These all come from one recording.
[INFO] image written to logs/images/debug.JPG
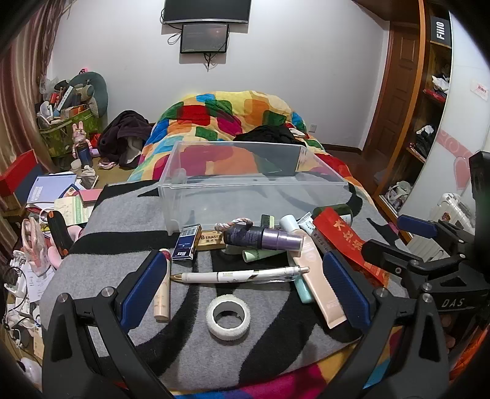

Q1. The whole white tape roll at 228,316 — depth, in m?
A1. 0.152 m.

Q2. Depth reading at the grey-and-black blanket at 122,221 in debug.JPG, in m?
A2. 0.233 m.

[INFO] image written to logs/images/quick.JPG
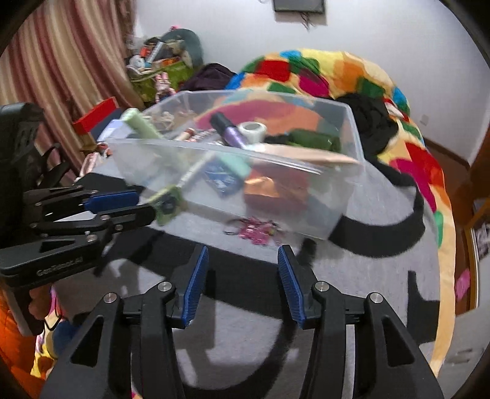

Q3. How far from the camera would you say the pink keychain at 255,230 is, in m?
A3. 0.159 m.

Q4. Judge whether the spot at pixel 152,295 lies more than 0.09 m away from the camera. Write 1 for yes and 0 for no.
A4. 0

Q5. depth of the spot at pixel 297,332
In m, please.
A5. 0.103 m.

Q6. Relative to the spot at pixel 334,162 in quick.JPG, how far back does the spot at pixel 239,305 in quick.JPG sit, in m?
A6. 0.021 m.

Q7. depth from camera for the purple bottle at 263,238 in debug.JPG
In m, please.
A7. 0.196 m.

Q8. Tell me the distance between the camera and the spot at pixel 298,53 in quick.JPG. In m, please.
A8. 0.625 m.

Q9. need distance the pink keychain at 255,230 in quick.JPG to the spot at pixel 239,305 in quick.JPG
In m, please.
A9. 0.065 m.

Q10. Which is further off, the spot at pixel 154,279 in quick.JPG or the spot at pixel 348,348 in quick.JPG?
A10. The spot at pixel 154,279 in quick.JPG.

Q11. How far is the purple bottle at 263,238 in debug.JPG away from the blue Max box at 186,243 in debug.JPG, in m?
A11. 0.089 m.

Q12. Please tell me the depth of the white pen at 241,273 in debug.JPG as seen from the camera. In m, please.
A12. 0.175 m.

